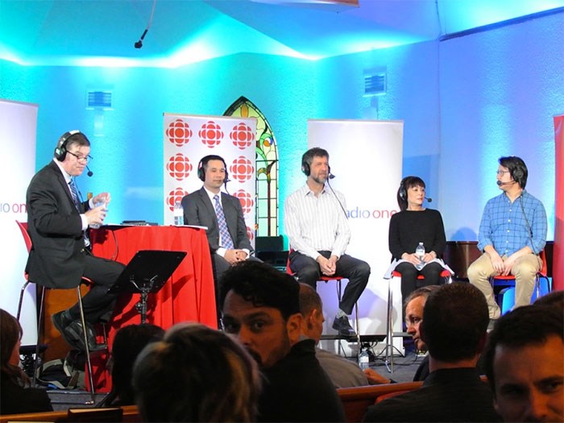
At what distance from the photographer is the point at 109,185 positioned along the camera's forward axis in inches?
386

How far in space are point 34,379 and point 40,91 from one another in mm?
5617

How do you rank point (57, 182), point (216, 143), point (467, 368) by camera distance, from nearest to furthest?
point (467, 368)
point (57, 182)
point (216, 143)

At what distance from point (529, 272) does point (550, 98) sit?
2.40 meters

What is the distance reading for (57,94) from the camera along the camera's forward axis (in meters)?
9.84

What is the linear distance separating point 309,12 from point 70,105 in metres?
3.32

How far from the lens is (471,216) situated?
325 inches

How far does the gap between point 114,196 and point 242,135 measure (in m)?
2.88

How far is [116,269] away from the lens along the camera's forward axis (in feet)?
16.2

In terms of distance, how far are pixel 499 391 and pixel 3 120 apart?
5291 mm

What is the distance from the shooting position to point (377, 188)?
6789 mm

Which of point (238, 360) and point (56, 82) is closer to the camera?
point (238, 360)

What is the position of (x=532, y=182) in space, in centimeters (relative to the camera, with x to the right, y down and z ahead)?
(251, -29, 773)

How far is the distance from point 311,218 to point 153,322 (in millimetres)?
1831

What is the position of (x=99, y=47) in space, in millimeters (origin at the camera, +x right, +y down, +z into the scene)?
(-2300, -2061, 9703)

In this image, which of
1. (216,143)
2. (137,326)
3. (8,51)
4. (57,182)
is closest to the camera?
(137,326)

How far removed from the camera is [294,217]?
6453 millimetres

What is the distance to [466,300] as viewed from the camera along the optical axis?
2.12m

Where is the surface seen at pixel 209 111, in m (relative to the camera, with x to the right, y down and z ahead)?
(-0.94, -1.28, 9.88)

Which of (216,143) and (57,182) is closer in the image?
(57,182)

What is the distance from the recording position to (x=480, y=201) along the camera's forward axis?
8180 mm

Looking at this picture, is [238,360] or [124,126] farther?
[124,126]

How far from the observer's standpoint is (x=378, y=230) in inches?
267
